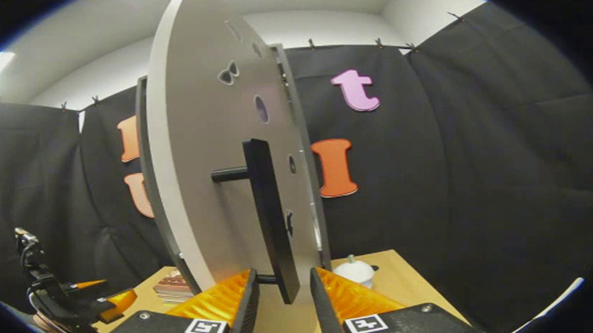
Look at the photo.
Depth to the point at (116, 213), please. Measured from the camera, the point at (116, 213) is 0.94 m away.
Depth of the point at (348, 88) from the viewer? The point at (348, 88) is at a depth of 0.94 m.
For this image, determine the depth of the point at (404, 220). The point at (404, 220) appears at a camera distance of 0.91 m.
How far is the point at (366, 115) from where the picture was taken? In this image, the depth of the point at (366, 115) is roughly 0.93 m.
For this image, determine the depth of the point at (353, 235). Looking through the camera, the point at (353, 235) is about 0.94 m away.
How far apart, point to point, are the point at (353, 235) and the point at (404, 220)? As the crow flies, the point at (353, 235) to the point at (404, 220) is 0.24 m.
